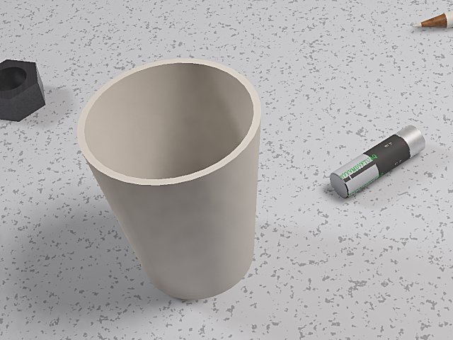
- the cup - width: 0.07 m.
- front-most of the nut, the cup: The cup.
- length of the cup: 0.10 m.
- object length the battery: 0.05 m.
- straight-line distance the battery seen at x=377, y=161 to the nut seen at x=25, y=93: 0.20 m.
